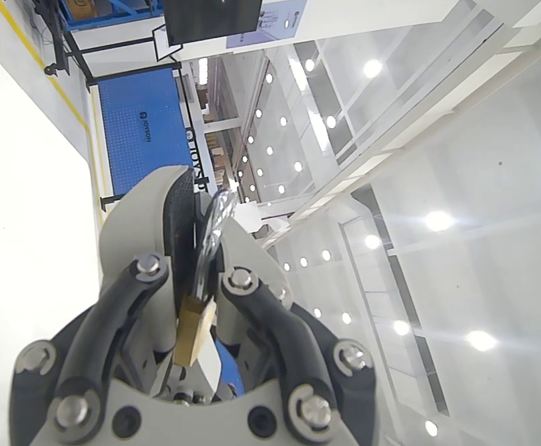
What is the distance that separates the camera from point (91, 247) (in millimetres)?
658

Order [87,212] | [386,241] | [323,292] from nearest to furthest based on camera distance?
[87,212], [386,241], [323,292]

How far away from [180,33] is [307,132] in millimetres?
6406

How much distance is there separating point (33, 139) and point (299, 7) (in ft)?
11.79

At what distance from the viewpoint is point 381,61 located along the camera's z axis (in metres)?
6.85

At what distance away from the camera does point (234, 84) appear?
9.70 meters

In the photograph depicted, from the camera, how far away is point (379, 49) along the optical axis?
22.426 feet

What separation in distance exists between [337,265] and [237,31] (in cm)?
789.8

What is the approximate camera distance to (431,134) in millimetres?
6814

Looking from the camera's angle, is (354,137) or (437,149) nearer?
(437,149)

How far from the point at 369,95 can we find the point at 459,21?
220.0cm

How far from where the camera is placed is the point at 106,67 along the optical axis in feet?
10.48

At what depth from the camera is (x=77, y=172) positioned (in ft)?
2.05

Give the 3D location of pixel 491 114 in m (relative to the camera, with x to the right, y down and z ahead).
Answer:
(3.702, -1.831, 5.904)

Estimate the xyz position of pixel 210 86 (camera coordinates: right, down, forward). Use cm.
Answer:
(-181.9, -427.6, 958.6)

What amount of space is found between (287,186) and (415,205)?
3697mm

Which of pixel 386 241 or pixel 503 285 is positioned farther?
pixel 386 241

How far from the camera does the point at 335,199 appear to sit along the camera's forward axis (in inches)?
374.88

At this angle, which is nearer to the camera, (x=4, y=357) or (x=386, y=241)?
(x=4, y=357)

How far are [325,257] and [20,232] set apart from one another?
9888 millimetres

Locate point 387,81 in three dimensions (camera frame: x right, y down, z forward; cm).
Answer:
(241.6, -292.8, 696.3)

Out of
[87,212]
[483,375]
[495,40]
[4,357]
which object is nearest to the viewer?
[4,357]

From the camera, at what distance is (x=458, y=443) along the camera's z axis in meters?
7.42
